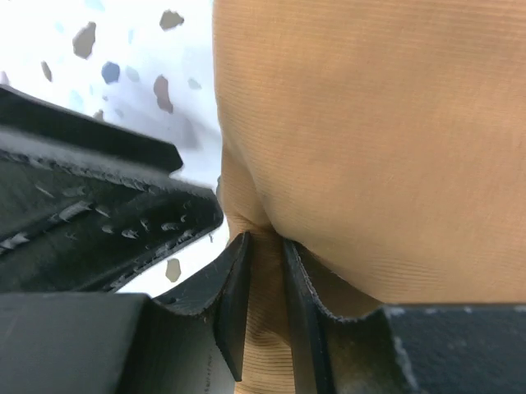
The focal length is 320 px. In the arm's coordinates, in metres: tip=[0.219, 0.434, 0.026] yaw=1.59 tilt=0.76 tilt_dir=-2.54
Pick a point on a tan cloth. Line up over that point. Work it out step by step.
Tan cloth: pixel (373, 114)
Going straight down, the gripper lands at: (266, 240)
Offset right in the picture: about 0.045 m
Offset up in the picture: about 0.056 m
Picture right, in the arm's axes = (cos(yaw), sin(yaw)) = (cos(1.59), sin(1.59)) = (-0.019, 1.000)
Picture up, in the arm's axes = (-sin(yaw), cos(yaw)) = (-1.000, -0.019)
Move = offset right * picture right + offset up * picture up = 0.045 * (-0.019, 1.000) + 0.056 * (-1.000, -0.019) = (-0.057, 0.044) m
Target = tip + move = (0.219, 0.434) + (-0.057, 0.044) = (0.162, 0.478) m
Length of the move = sqrt((-0.057)^2 + 0.044^2) = 0.072 m
Lined up already (within 0.02 m)? 0.072 >= 0.02, so no
